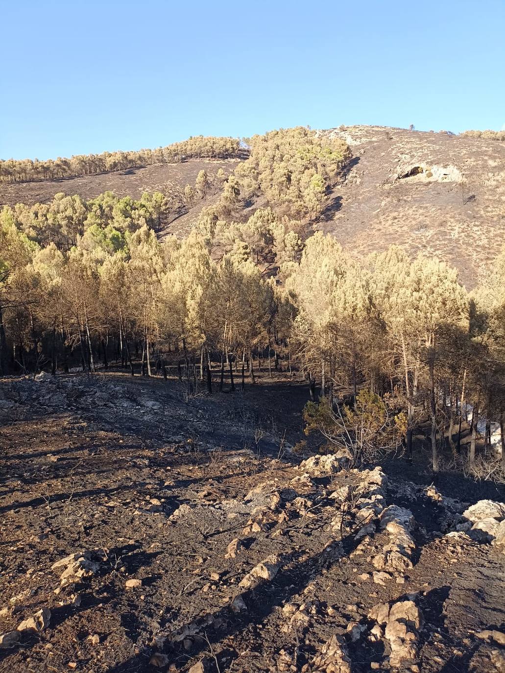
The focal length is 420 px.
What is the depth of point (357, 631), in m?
5.32
